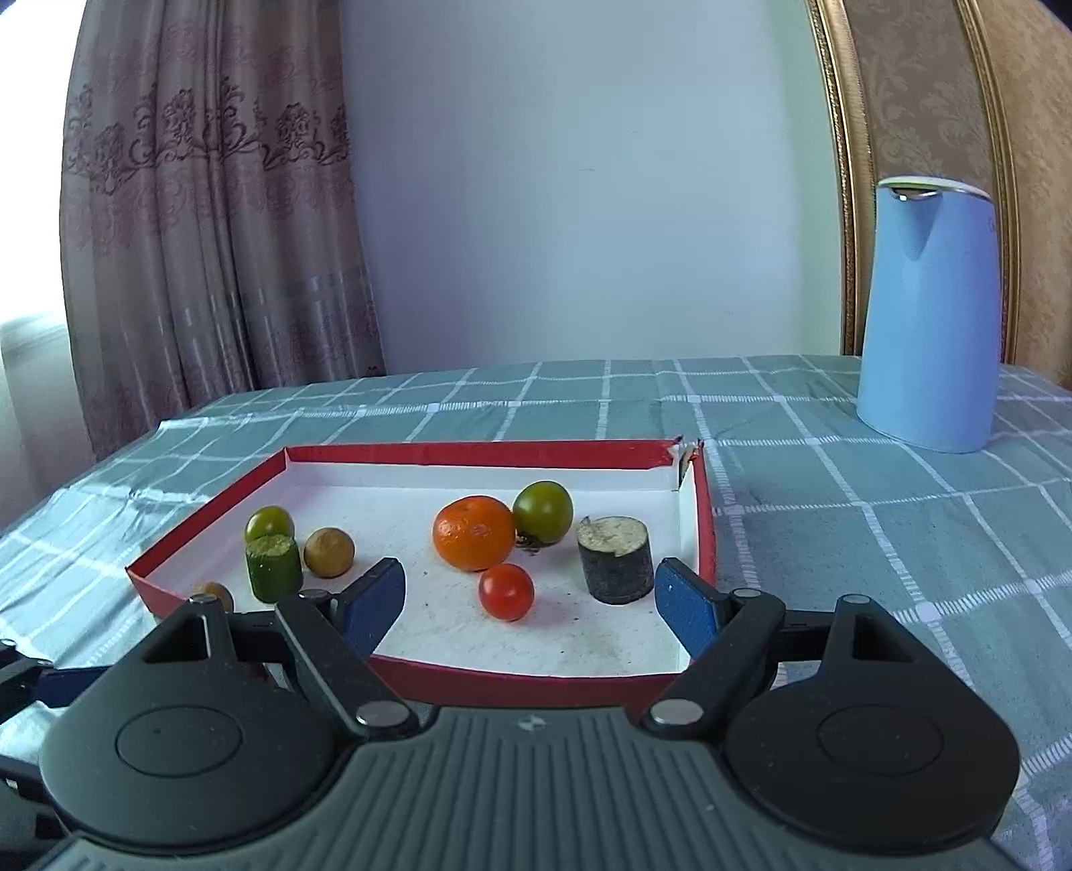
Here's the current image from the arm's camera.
To make the green tomato at (269, 521) bump the green fruit at (541, 506) by a sideways shove, should the shove go leftward or rightward, as the camera sees it?
Rightward
Suppose a caption reads 'the green fruit at (541, 506) appears on the right side of the green tomato at (269, 521)'. Is the caption in error?
No
